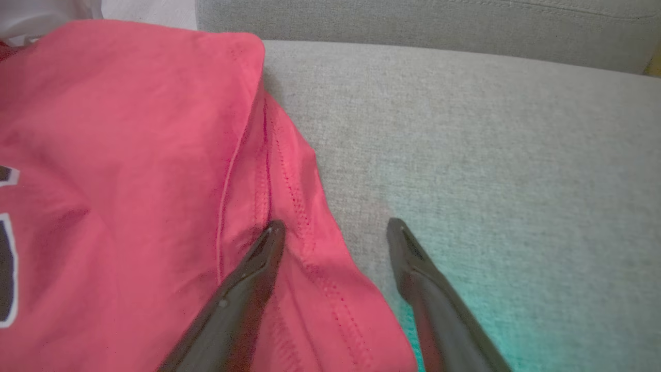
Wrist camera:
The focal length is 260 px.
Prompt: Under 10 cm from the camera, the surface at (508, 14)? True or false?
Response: False

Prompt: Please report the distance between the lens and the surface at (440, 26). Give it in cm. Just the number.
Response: 27.7

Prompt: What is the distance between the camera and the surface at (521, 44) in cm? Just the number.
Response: 27.4

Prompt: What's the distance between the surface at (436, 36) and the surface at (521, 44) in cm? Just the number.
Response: 9.4

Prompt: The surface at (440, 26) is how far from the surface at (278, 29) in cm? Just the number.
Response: 19.2

